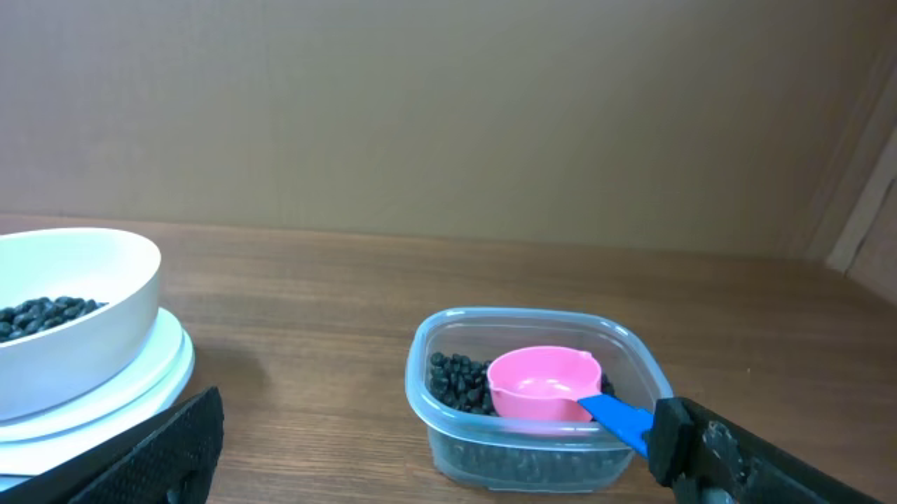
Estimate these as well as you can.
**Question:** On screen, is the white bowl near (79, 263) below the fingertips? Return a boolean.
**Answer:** False

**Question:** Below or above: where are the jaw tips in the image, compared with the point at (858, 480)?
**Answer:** Above

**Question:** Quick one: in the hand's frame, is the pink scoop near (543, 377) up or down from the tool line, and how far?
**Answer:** 5.7 in down

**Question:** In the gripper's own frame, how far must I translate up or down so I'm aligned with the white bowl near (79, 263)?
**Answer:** 3.5 in down

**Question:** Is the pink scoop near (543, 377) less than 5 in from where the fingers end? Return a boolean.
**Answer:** False

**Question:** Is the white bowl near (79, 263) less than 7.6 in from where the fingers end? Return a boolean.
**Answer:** False

